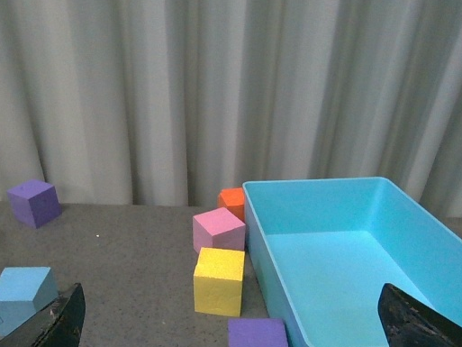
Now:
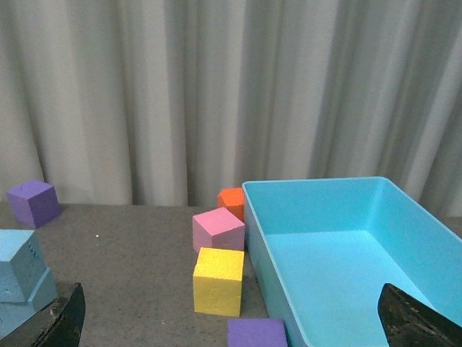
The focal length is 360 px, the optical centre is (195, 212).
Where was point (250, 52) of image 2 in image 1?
[251, 52]
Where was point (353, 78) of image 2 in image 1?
[354, 79]
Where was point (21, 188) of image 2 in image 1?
[21, 188]
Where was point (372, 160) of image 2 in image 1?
[372, 161]
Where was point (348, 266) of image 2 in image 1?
[349, 266]
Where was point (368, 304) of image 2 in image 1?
[369, 304]
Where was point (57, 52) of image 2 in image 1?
[57, 52]
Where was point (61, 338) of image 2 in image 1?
on the gripper
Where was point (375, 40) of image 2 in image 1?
[375, 40]
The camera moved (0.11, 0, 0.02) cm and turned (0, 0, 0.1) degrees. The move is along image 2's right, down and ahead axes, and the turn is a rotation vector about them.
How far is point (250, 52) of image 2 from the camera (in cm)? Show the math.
In image 1: (251, 52)
Lens distortion: small
With the camera's turn undone = (251, 52) rotated by (0, 0, -0.1) degrees = (251, 52)
Shift in x = 251 - 250 = 1 px, too small to triangulate
Estimated depth ≈ 58.5 cm
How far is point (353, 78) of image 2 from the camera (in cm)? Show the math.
In image 1: (354, 79)
Lens distortion: small
With the camera's turn undone = (354, 79) rotated by (0, 0, -0.1) degrees = (354, 79)
Shift in x = 354 - 353 = 1 px, too small to triangulate
Estimated depth ≈ 62.7 cm
